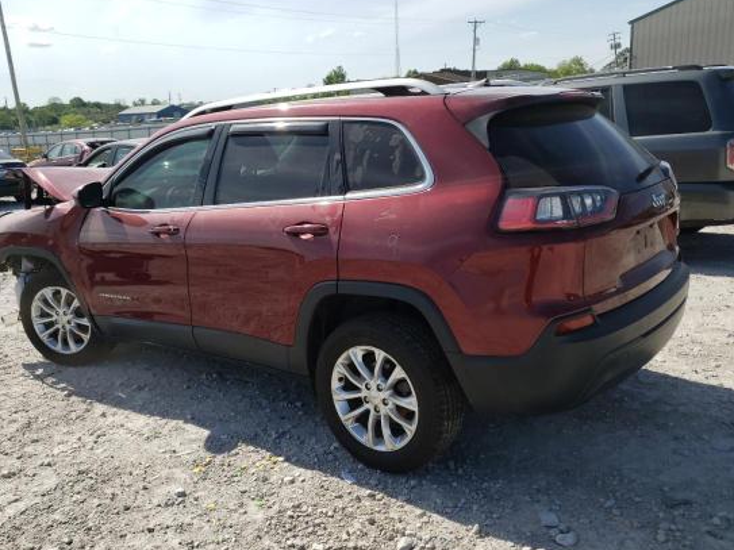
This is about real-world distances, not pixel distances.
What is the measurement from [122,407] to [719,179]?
5.72 m

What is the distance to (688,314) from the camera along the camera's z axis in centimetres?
513

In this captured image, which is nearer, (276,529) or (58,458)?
(276,529)

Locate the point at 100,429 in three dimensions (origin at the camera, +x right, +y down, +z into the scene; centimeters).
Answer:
(-156, 90, 379)

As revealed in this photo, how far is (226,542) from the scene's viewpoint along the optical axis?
2.72m

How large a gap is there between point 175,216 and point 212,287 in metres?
0.52

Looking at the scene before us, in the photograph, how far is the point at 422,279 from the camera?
2740 mm

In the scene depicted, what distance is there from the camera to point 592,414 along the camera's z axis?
361 cm

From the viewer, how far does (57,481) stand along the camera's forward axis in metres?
3.25

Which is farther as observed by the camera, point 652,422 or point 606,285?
point 652,422

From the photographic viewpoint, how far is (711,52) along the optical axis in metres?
27.6

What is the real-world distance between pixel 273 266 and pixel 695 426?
2331 mm

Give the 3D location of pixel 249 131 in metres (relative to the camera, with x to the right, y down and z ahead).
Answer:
(-0.65, -0.79, 3.58)

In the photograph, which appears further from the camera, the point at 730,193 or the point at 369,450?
the point at 730,193

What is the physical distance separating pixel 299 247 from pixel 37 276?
2556 millimetres

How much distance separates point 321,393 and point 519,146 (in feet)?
4.97

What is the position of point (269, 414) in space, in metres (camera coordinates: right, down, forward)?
(-0.57, 0.82, 3.82)

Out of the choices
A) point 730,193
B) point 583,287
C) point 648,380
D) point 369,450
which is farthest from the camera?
point 730,193

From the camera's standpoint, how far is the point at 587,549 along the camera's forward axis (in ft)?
8.38

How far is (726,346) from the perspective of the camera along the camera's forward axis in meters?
4.43

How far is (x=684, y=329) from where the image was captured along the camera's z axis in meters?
4.79

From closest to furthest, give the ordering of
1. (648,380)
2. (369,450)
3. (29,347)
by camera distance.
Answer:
(369,450) < (648,380) < (29,347)

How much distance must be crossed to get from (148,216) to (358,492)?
209cm
